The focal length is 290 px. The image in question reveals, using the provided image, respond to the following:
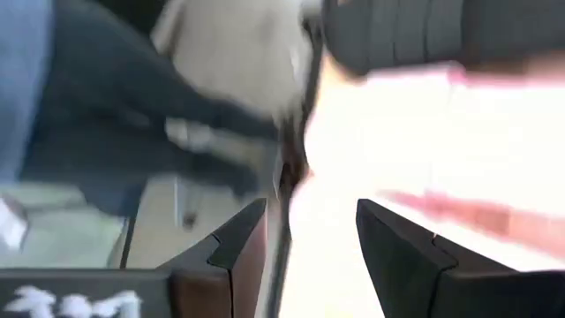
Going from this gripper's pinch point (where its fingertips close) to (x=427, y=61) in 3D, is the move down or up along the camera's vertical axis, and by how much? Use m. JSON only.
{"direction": "up", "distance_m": 0.095}

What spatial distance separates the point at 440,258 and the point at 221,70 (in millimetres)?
1800

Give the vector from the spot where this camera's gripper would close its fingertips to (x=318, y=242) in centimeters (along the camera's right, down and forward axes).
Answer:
(2.5, 6.4, 17.7)

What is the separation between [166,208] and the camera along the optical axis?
1.76 meters

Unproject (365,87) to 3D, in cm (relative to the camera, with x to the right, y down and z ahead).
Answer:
(7.9, -7.0, 27.4)

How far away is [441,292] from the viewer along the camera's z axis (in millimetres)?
57

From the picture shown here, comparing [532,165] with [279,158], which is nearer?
[532,165]

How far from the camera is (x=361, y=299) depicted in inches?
10.13

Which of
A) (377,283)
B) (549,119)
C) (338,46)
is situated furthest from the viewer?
(338,46)

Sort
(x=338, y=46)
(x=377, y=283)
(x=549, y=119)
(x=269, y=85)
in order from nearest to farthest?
(x=377, y=283) < (x=549, y=119) < (x=338, y=46) < (x=269, y=85)

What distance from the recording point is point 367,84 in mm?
272

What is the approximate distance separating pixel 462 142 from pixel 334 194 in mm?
120

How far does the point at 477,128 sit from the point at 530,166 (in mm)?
43

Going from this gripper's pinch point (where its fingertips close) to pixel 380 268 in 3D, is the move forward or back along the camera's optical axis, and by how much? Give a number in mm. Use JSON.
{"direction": "back", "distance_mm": 25}

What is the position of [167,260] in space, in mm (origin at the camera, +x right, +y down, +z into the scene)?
(-682, 587, 1670)

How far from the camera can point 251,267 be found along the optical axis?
7.6cm

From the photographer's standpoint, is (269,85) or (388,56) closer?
(388,56)

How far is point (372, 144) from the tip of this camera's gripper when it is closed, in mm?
173

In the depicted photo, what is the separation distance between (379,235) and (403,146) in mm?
181

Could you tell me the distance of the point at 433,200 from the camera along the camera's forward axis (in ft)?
0.78

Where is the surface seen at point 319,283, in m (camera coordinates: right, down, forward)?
(0.036, 0.124, 0.286)

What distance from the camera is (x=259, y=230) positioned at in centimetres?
8.3

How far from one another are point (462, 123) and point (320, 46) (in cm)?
15.9

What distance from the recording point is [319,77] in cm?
30.6

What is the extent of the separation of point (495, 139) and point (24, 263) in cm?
211.3

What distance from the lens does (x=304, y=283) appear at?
0.977 feet
